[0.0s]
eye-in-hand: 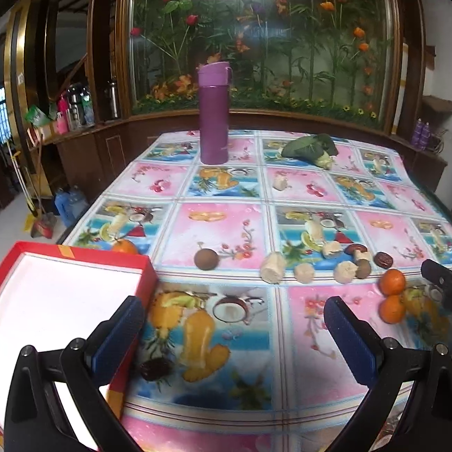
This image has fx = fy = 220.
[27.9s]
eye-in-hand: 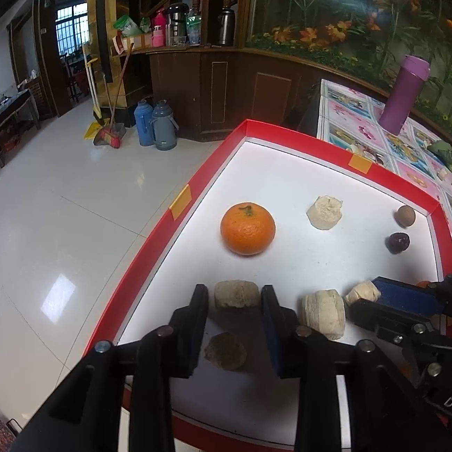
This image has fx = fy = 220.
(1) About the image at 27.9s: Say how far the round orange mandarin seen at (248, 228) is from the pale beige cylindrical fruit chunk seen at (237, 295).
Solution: 4.0 centimeters
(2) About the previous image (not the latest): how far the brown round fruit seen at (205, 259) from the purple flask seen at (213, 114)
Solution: Around 30.0 centimeters, point to point.
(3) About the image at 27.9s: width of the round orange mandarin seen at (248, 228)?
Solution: roughly 3.5 centimeters
